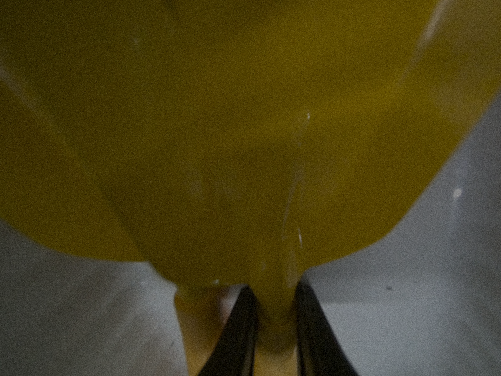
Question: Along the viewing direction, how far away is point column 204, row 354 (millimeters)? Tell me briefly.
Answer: Point column 204, row 354 lies at roughly 96mm from the camera.

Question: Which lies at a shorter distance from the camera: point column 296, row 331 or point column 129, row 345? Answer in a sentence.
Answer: The nearer to the camera, of point column 296, row 331 and point column 129, row 345, is point column 296, row 331.

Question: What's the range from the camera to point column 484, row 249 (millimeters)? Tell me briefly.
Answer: From the lens, point column 484, row 249 is about 62mm away.

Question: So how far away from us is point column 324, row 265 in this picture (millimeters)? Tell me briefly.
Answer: The depth of point column 324, row 265 is 84mm.

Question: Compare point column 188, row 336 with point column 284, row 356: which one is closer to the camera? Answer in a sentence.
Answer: Looking at point column 188, row 336 and point column 284, row 356, the camera sits closer to point column 284, row 356.

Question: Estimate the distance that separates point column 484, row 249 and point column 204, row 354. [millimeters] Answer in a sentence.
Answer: The distance separating point column 484, row 249 and point column 204, row 354 is roughly 113mm.

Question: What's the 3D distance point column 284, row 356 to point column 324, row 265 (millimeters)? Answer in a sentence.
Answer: Measured in 3D, the distance from point column 284, row 356 to point column 324, row 265 is 34mm.

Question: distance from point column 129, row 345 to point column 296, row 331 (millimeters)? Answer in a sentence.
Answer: The distance from point column 129, row 345 to point column 296, row 331 is 78mm.

